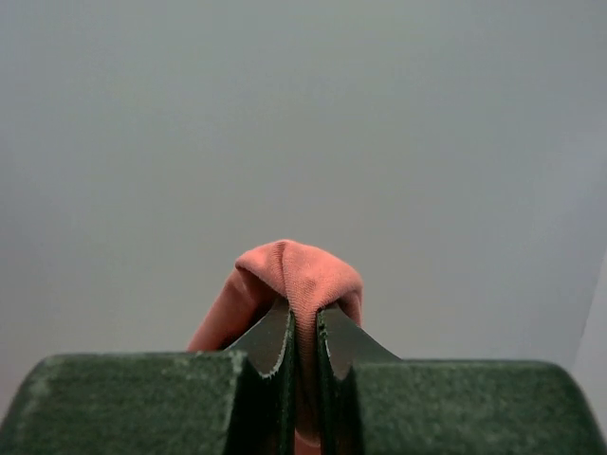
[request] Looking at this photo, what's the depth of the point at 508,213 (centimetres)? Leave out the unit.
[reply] 55.9
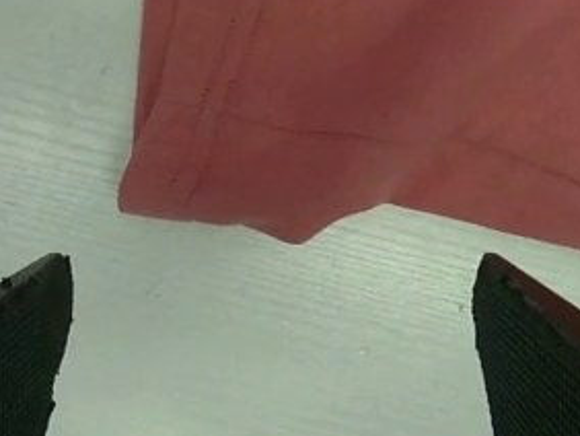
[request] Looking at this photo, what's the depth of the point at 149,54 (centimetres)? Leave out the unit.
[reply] 21.8
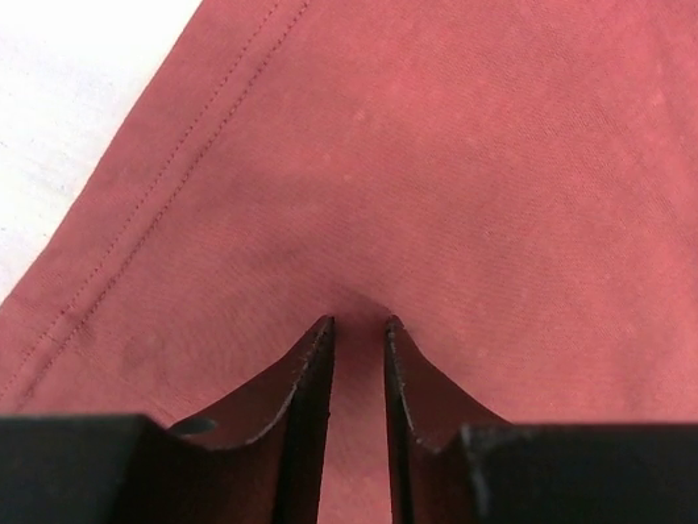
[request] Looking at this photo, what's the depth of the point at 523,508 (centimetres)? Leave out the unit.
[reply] 3.1
